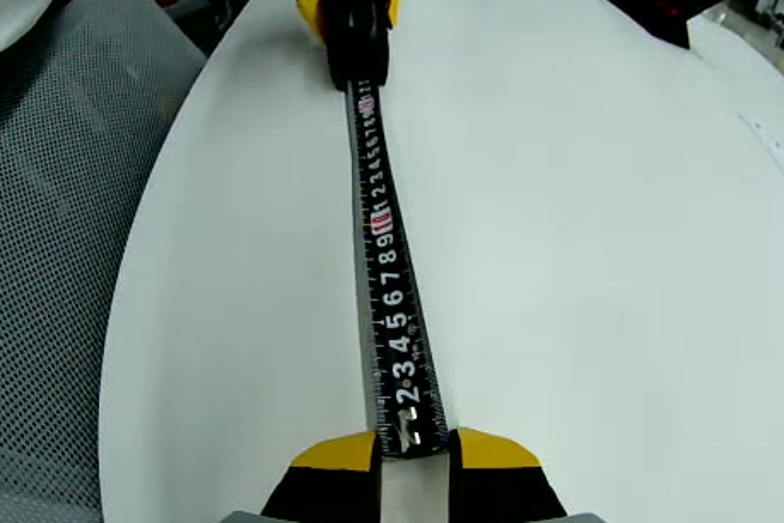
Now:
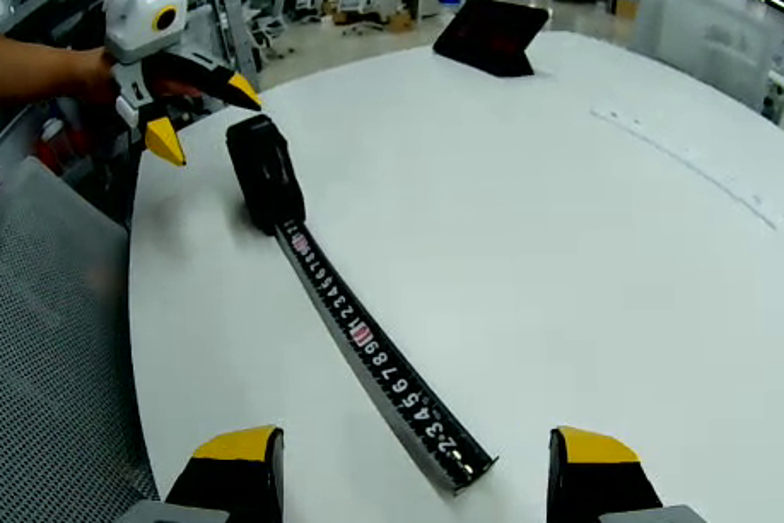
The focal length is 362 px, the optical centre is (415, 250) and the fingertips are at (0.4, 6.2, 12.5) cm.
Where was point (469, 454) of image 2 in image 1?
[425, 420]
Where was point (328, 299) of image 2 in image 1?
[366, 172]
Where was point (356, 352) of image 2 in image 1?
[364, 240]
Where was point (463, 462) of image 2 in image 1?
[414, 427]
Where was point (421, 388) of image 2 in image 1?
[413, 312]
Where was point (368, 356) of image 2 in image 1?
[376, 249]
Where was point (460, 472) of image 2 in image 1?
[399, 439]
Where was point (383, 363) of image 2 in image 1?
[388, 263]
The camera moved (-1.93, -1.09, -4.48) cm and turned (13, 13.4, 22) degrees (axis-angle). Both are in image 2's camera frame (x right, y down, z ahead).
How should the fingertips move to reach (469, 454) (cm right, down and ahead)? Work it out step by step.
Match in image 1: (425, 420)
Lens distortion: too large to triangulate
Depth: about 14.7 cm
Right of the camera: about 2.5 cm
Down from the camera: about 9.4 cm
From the fingertips = (right, down, depth) - fingertips = (2.5, 9.4, 14.7) - (0.4, 6.2, 12.5) = (2.1, 3.2, 2.2) cm
Is that point where the fingertips would close? no
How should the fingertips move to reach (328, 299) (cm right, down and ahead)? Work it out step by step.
Match in image 1: (366, 172)
Lens distortion: small
With the camera's turn undone = (366, 172) rotated by (-13, -13.4, -22) degrees = (267, 293)
Disparity in x = 267 - 328 = -61 px
Pixels from centre = 267 - 415 = -148 px
Depth = (focal length * move right - pixels from centre * move ahead) / disparity = (362 * (-1.93) - (-148) * (-4.48)) / (-61) = (-698.66 - 663.04) / (-61) = -1361.7 / (-61) = 22.3 cm
Right of the camera: about -5.5 cm
Down from the camera: about 3.1 cm
From the fingertips = (right, down, depth) - fingertips = (-5.5, 3.1, 22.3) - (0.4, 6.2, 12.5) = (-5.9, -3.1, 9.8) cm
Is that point where the fingertips would close? no
